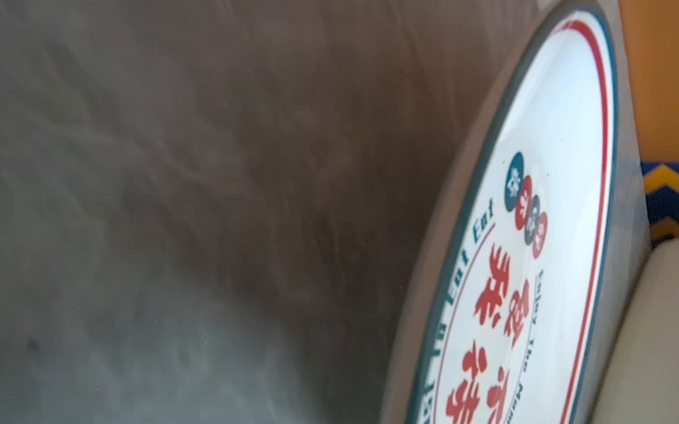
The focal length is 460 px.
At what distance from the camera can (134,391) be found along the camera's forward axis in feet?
0.349

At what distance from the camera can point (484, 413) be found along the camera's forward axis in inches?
5.95

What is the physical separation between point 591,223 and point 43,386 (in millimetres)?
204

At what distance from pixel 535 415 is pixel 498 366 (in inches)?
2.26

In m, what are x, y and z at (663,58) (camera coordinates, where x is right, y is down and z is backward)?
(0.261, -0.115, -0.350)

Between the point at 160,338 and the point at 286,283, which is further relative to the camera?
the point at 286,283

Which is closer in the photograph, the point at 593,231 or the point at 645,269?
the point at 593,231

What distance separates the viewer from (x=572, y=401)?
21.6 cm

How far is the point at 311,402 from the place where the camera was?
0.472 feet

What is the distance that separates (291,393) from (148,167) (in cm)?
7.4

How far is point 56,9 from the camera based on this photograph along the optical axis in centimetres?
8.9

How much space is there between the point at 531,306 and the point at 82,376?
0.488 ft

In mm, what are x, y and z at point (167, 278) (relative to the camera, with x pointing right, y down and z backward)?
(-39, 14, -108)

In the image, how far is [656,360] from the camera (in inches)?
13.63

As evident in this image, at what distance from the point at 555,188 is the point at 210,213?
4.86 inches

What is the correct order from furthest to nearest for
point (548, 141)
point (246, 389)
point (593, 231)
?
point (593, 231) → point (548, 141) → point (246, 389)

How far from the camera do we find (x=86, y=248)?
97 millimetres

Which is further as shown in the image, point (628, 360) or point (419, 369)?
point (628, 360)

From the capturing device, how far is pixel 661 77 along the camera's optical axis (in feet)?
1.194

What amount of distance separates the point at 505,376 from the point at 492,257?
2.14 inches

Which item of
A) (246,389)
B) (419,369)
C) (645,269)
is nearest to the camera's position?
(419,369)

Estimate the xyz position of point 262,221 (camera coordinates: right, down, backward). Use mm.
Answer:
(-20, 3, -124)

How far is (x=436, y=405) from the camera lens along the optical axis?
122 millimetres
